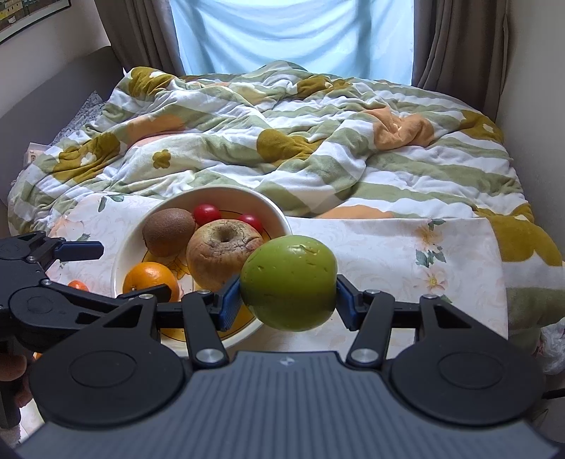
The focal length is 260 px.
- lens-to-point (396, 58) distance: 1.085 m.
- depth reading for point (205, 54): 1.310 m.
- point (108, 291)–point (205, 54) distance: 1.521 m.
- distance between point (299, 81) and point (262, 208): 0.858 m.
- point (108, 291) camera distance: 0.257 m.
